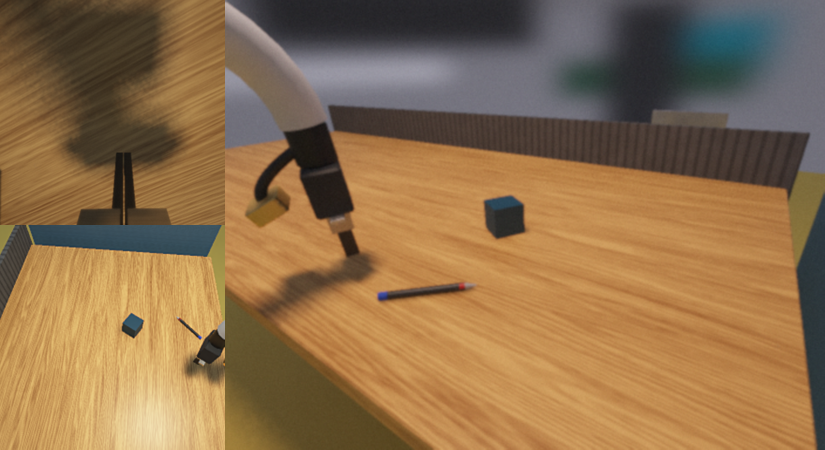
[request] How far away from the viewer does the spot at pixel (138, 40) sit?
[reply] 3.8 inches
[request] is the spot at pixel (112, 155) more distant from the lens than the spot at pixel (181, 66)
Yes or no?
[reply] yes
[request] Which has more distance from the camera: the spot at pixel (38, 221) or the spot at pixel (115, 124)?
[reply] the spot at pixel (38, 221)
[request] At what distance from the camera does the spot at pixel (49, 176) appear?
[reply] 5.5 inches
[request] What depth would a depth sensor at the camera report for the spot at pixel (152, 165)?
[reply] 5.2 inches
